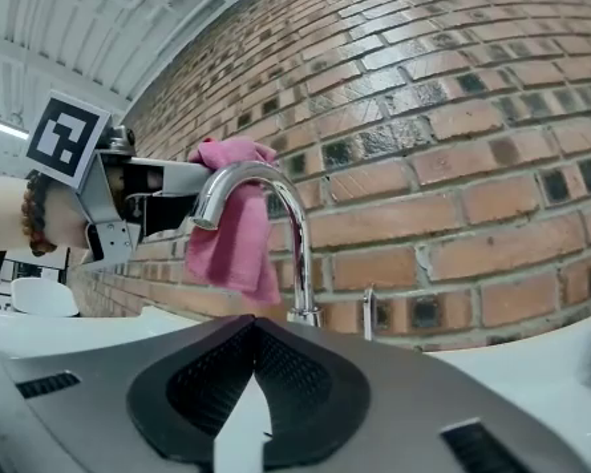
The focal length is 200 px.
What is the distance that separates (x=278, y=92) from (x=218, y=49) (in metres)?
0.581

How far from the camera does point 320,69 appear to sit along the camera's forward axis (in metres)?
0.352

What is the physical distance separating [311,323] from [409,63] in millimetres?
443

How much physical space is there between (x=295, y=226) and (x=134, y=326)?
0.484 metres

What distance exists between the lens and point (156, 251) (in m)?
0.523

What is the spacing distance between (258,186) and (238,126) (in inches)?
13.77

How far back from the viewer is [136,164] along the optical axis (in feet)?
0.405

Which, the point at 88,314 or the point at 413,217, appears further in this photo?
the point at 88,314

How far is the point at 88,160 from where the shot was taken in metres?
0.089

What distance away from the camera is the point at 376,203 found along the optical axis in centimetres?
27.8

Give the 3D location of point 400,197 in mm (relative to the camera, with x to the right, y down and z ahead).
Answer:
(145, -51, 264)

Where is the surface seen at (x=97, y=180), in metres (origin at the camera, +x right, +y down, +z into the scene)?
(-0.144, -0.040, 0.100)

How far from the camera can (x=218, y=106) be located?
50.0cm

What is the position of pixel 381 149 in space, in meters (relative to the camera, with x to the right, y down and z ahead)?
(0.134, -0.128, 0.282)

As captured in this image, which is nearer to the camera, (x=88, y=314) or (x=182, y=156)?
(x=182, y=156)

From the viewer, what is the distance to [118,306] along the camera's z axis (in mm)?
624

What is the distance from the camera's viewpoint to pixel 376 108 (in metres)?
0.291

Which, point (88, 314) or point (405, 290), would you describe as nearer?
point (405, 290)

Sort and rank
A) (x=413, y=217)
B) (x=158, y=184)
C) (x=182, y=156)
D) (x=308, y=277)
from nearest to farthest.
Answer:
(x=158, y=184)
(x=308, y=277)
(x=413, y=217)
(x=182, y=156)

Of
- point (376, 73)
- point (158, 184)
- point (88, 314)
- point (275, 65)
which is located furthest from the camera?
point (88, 314)

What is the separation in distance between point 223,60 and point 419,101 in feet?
2.322

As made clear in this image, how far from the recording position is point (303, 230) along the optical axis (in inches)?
9.20

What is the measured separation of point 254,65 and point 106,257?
2.030 feet
